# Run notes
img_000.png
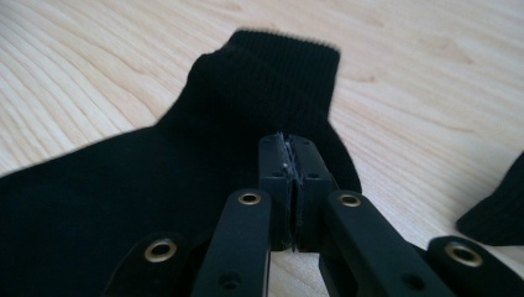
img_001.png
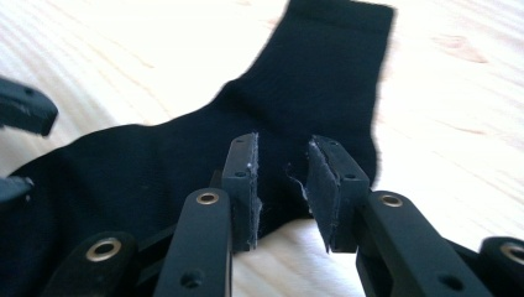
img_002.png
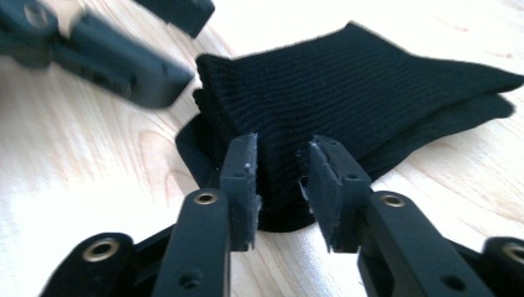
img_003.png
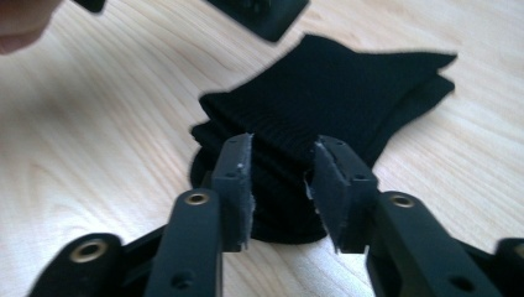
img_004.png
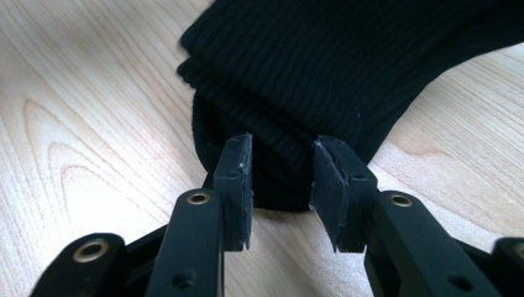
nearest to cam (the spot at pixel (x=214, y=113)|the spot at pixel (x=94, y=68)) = spot at pixel (x=214, y=113)
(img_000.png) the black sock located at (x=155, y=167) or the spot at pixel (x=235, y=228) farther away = black sock located at (x=155, y=167)
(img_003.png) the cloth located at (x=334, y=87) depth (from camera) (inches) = 6.1
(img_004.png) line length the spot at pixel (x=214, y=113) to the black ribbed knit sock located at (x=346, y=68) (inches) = 2.2
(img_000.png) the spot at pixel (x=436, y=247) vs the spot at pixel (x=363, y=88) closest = spot at pixel (x=436, y=247)
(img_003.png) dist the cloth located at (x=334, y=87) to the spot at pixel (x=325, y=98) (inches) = 0.4
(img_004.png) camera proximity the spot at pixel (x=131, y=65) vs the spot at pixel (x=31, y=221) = spot at pixel (x=31, y=221)
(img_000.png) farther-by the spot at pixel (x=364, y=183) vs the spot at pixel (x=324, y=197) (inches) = 2.3
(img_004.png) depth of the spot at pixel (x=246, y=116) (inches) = 3.7
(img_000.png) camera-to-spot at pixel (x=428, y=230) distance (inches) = 5.0
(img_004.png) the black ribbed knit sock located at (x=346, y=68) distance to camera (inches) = 4.3
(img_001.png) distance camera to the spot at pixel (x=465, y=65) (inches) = 7.2
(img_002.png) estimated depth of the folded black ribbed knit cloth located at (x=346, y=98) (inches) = 5.2
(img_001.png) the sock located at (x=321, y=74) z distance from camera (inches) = 6.7
